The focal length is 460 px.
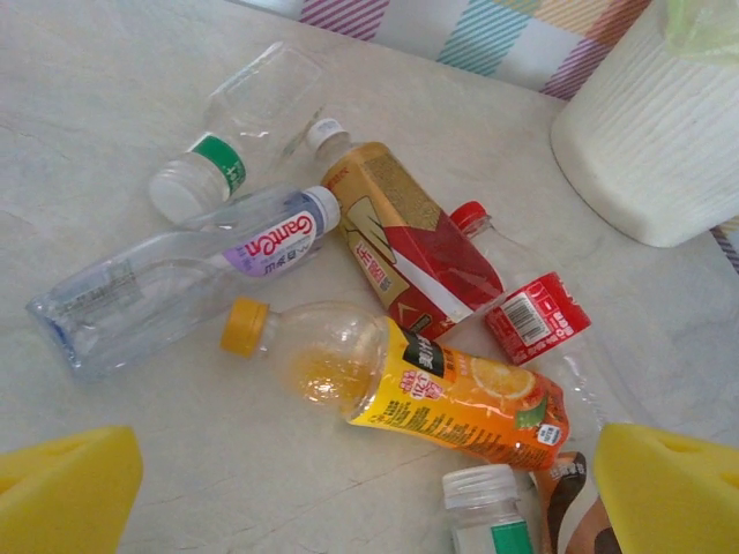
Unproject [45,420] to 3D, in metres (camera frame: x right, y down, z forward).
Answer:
(-0.151, 0.068, 0.214)

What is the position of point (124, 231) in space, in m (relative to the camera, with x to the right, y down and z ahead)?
(-0.147, -0.029, 0.277)

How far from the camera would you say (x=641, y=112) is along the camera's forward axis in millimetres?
417

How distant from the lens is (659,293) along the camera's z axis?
48.1cm

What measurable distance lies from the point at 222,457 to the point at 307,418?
0.169 ft

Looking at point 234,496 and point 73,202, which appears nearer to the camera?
point 234,496

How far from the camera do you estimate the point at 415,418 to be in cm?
24.3

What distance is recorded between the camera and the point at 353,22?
491 millimetres

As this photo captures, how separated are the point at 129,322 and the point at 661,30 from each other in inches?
19.01

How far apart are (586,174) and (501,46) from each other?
19.7cm

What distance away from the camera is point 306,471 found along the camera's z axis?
0.818ft

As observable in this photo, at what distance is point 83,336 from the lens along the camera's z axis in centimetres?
20.3

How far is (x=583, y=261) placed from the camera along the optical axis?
45.4 cm

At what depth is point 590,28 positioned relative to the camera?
557 mm

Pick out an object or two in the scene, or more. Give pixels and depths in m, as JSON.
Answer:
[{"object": "orange bottle", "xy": [427, 387], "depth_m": 0.240}]

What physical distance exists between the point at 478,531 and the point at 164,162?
0.989ft

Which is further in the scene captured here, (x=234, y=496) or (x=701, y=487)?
(x=234, y=496)

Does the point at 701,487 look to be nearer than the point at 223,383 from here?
Yes
